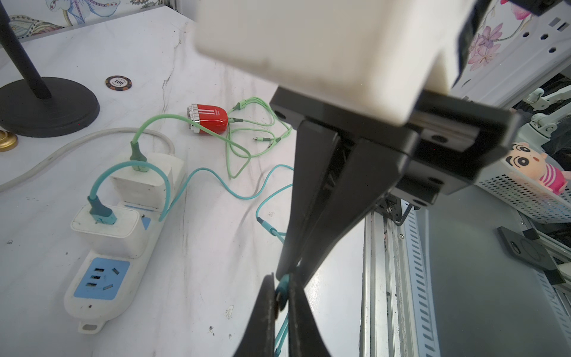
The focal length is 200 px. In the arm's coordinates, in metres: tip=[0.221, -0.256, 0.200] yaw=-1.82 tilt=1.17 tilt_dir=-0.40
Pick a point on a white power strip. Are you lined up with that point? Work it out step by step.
White power strip: pixel (101, 278)
Where the gripper would land if lowered vertically: (231, 322)
Error right in the image ≈ -0.136 m
Error up in the image ≈ 0.030 m
Image right, in the arm's axes = (cos(yaw), sin(yaw)) = (cos(-1.82), sin(-1.82)) = (-0.247, -0.969)
Image up, in the arm's axes = (-sin(yaw), cos(yaw)) = (0.969, -0.247)
Move = error right × image right + error up × image up = -0.136 × (-0.247, -0.969) + 0.030 × (0.969, -0.247) = (0.063, 0.124) m
New position = tip + move = (0.221, -0.256) + (0.063, 0.124) = (0.284, -0.132) m
Distance to move = √(0.063² + 0.124²) = 0.139 m
Lined up (within 0.02 m)? 0.139 ≥ 0.02, so no
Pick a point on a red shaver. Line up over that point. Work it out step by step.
Red shaver: pixel (207, 119)
Where the gripper would land if lowered vertically: (231, 322)
Error right in the image ≈ -0.089 m
Error up in the image ≈ 0.277 m
Image right, in the arm's axes = (cos(yaw), sin(yaw)) = (cos(-1.82), sin(-1.82)) = (-0.247, -0.969)
Image up, in the arm's axes = (-sin(yaw), cos(yaw)) = (0.969, -0.247)
Move = error right × image right + error up × image up = -0.089 × (-0.247, -0.969) + 0.277 × (0.969, -0.247) = (0.290, 0.018) m
New position = tip + move = (0.221, -0.256) + (0.290, 0.018) = (0.511, -0.238) m
Distance to move = √(0.290² + 0.018²) = 0.291 m
Lined up already (within 0.02 m)? 0.291 ≥ 0.02, so no
